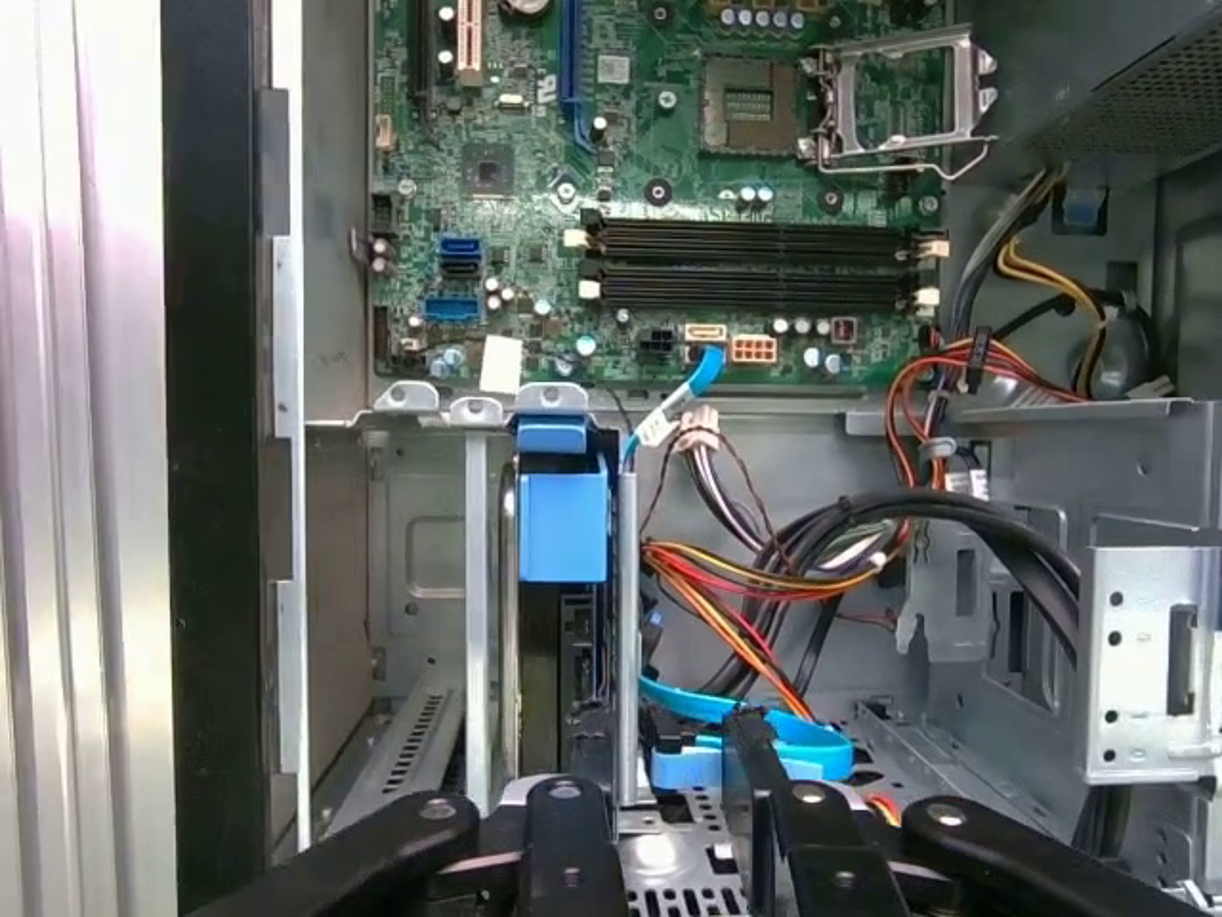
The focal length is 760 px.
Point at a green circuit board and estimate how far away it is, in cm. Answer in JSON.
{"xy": [489, 153], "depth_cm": 31.4}
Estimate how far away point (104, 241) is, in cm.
32.3
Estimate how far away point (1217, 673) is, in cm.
19.1
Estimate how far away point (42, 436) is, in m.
0.325
